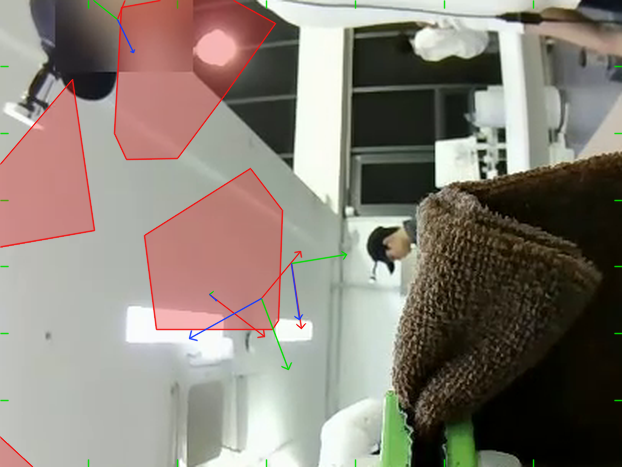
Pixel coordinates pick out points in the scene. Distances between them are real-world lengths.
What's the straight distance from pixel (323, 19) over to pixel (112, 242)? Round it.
2.0m.
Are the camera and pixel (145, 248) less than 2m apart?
Nope.
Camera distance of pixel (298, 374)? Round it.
4.9m.
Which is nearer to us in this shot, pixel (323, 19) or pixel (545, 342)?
Pixel (545, 342).
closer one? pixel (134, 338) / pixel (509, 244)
Pixel (509, 244).
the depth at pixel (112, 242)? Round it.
2.5m.
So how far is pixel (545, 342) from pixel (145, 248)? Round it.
2.8m.
